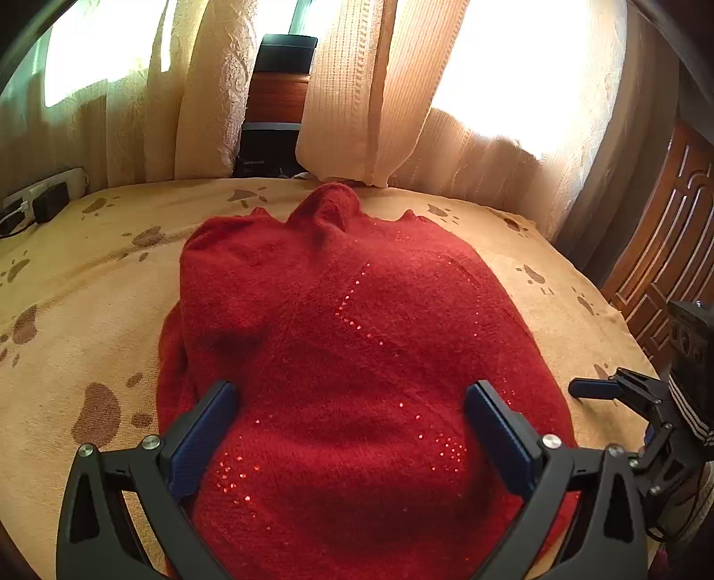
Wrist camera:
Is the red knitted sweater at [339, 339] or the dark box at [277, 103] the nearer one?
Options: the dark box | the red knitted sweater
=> the red knitted sweater
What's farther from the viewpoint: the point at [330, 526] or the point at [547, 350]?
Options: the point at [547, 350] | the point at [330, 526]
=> the point at [547, 350]
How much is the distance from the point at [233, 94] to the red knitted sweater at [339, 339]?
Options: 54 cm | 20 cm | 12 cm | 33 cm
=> 33 cm
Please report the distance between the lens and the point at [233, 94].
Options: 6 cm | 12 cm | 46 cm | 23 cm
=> 23 cm
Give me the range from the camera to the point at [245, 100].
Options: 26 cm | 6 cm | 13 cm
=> 26 cm
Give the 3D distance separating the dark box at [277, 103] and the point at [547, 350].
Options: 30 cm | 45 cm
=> 45 cm
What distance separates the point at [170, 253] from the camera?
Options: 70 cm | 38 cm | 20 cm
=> 20 cm
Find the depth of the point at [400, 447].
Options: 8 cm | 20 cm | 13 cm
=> 8 cm
